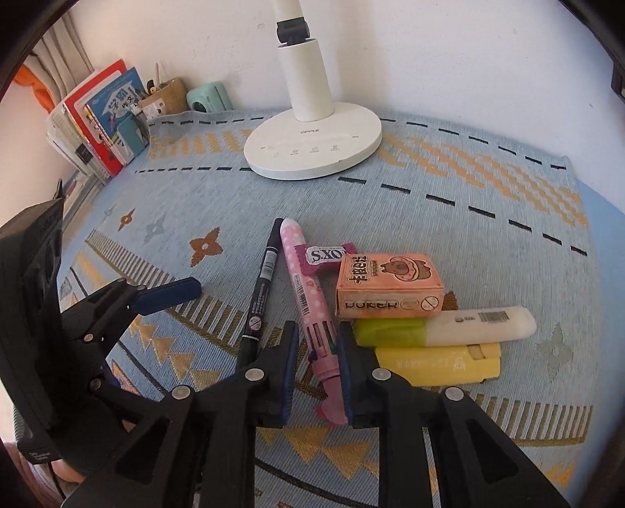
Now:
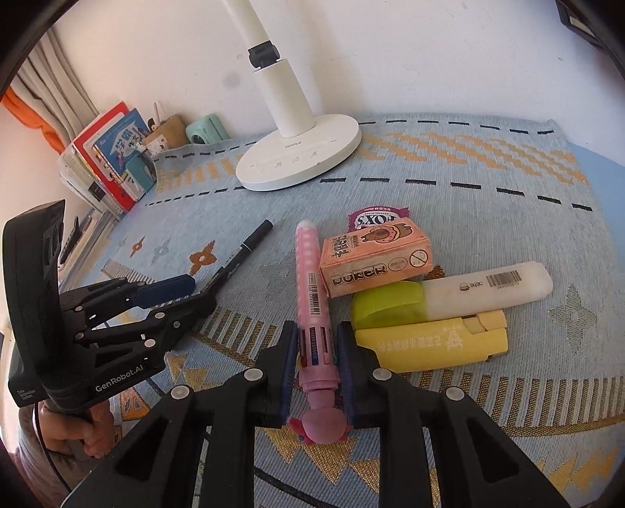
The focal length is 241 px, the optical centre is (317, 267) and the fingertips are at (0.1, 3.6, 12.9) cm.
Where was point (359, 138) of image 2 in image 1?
[381, 137]
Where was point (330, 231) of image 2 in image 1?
[350, 238]
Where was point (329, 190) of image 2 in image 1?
[348, 191]
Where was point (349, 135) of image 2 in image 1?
[372, 135]
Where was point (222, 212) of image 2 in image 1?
[226, 195]
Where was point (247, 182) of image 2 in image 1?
[257, 166]
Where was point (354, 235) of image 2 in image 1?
[374, 259]
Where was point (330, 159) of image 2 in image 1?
[352, 157]
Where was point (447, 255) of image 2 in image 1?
[460, 281]
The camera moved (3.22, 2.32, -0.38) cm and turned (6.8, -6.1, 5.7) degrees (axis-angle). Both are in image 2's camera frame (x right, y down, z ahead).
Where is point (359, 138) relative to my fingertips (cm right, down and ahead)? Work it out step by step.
In image 1: (381, 137)
Lens distortion: large, but it has little effect on this depth
Without the rotation = (381, 137) rotated by (-6.8, 6.1, -5.7) degrees = (393, 162)
Shift in x = 393 − 359 = 34 px
Pixels from centre = 393 − 317 = 76 px
Depth = (focal length × move right − pixels from centre × move ahead) / shift = (241 × 3.22 − 76 × (-0.38)) / 34 = (776.02 − (-28.88)) / 34 = 804.9 / 34 = 23.7 cm
Right of the camera ≈ 4.7 cm
Down from the camera ≈ -14.3 cm
From the fingertips = (right, down, depth) − fingertips = (4.7, -14.3, 23.7) − (0.1, 3.6, 12.9) = (4.6, -17.9, 10.8) cm
Between the fingers? no
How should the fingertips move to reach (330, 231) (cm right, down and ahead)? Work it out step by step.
In image 1: (350, 238)
Lens distortion: small
Without the rotation = (350, 238) rotated by (-6.8, 6.1, -5.7) degrees = (375, 262)
Shift in x = 375 − 330 = 45 px
Pixels from centre = 375 − 317 = 58 px
Depth = (focal length × move right − pixels from centre × move ahead) / shift = (241 × 3.22 − 58 × (-0.38)) / 45 = (776.02 − (-22.04)) / 45 = 798.06 / 45 = 17.7 cm
Right of the camera = (x − centre x) × depth / focal length = (330 − 317) × 17.7 / 241 = 1.0 cm
Down from the camera = (y − centre y) × depth / focal length = (231 − 267) × 17.7 / 241 = -2.6 cm
From the fingertips = (right, down, depth) − fingertips = (1.0, -2.6, 17.7) − (0.1, 3.6, 12.9) = (0.9, -6.2, 4.8) cm
Between the fingers? no
